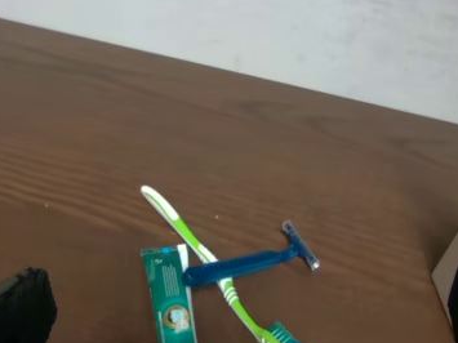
Left/right offset of the blue razor at (205, 274) with respect to the end effector?
Answer: The horizontal offset in the image from the tool tip to the blue razor at (205, 274) is 24 mm left.
is the green toothbrush at (274, 338) more right than the gripper fingers
Answer: Yes
State the distance between the gripper fingertips and the green toothpaste box at (165, 259).
Answer: The gap from the gripper tips to the green toothpaste box at (165, 259) is around 211 mm.
What's the tool-frame vertical offset between the gripper's line and the green toothbrush at (274, 338)?
Answer: Looking through the wrist camera, the vertical separation between the gripper's forward line and the green toothbrush at (274, 338) is 154 mm down.
